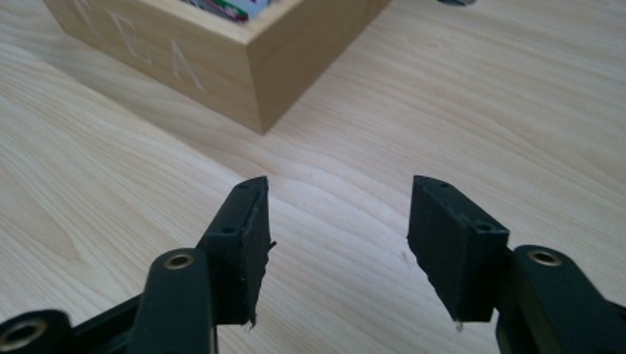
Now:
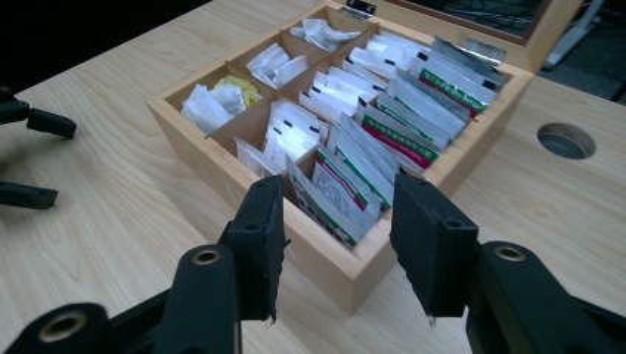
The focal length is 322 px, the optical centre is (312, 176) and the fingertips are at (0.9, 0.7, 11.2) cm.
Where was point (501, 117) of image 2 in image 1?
out of view
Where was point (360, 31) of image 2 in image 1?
out of view
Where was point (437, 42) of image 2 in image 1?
out of view
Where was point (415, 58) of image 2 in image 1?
out of view
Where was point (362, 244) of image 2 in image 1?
[255, 21]
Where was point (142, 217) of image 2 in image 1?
[25, 87]
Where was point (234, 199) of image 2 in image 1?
[135, 54]
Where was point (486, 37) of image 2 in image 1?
out of view
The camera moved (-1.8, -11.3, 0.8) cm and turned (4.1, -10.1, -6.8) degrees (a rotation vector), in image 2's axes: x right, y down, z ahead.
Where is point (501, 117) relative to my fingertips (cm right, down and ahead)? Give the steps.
Same point in image 1: out of view, so can't triangulate
Estimated depth ≈ 24.9 cm
Right of the camera ≈ 14.7 cm
Down from the camera ≈ -4.7 cm
From the fingertips = (right, down, depth) - fingertips = (14.7, -4.7, 24.9) - (0.9, 0.7, 11.2) = (13.8, -5.4, 13.7) cm
Between the fingers? no
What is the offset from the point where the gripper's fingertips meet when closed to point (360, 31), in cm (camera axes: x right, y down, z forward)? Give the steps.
Same point in image 1: out of view, so can't triangulate
Estimated depth ≈ 31.6 cm
Right of the camera = (x - centre x) × depth / focal length = (360 - 312) × 31.6 / 322 = 4.7 cm
Down from the camera = (y - centre y) × depth / focal length = (31 - 176) × 31.6 / 322 = -14.2 cm
From the fingertips = (right, down, depth) - fingertips = (4.7, -14.2, 31.6) - (0.9, 0.7, 11.2) = (3.8, -14.9, 20.4) cm
Between the fingers? no
